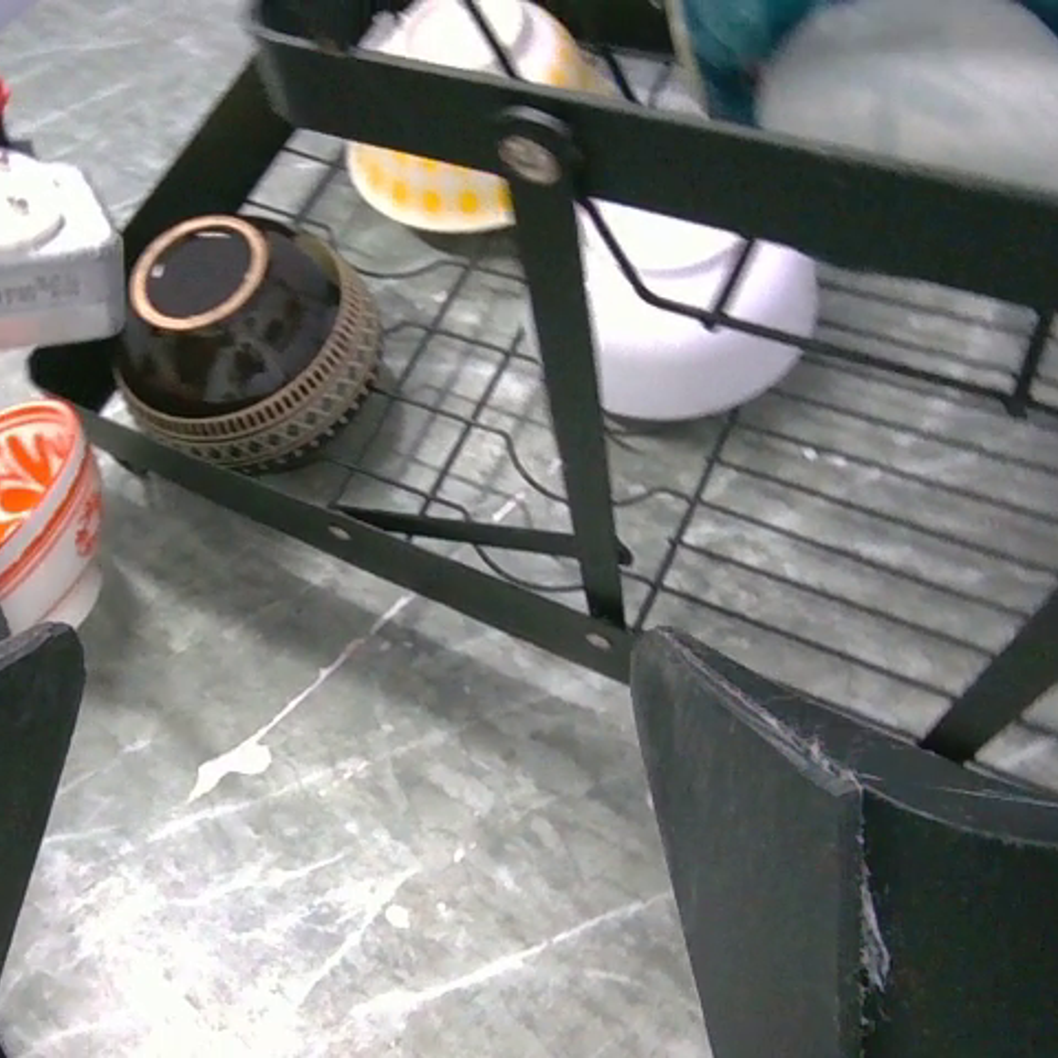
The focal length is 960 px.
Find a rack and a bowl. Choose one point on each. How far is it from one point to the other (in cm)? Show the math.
Rack: at (962, 534), depth: about 33.6 cm
Bowl: at (247, 364), depth: about 35.3 cm
Difference across the image: about 26.2 cm
Depth difference = 35.3 - 33.6 = 1.7 cm
Total distance = sqrt(difference across the image^2 + depth difference^2) = sqrt(26.2^2 + 1.7^2) = 26.3 cm
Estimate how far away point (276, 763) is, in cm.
35.5
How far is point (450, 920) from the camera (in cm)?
31.7
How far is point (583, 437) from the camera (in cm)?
19.7
